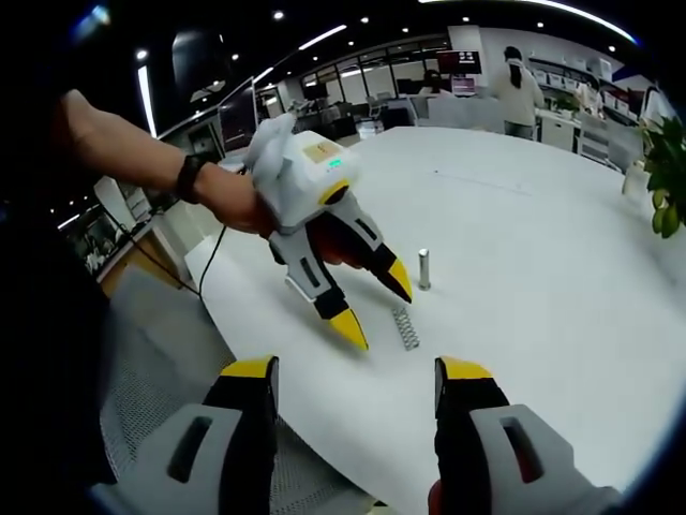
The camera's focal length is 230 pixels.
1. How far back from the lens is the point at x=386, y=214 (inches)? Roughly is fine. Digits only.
17
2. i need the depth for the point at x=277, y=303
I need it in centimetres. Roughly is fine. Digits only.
32
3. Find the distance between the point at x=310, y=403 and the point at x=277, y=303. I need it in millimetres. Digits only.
161
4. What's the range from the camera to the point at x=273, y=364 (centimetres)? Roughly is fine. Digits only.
10
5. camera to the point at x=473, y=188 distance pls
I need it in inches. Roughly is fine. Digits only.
17
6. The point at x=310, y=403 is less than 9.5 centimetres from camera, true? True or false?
False.
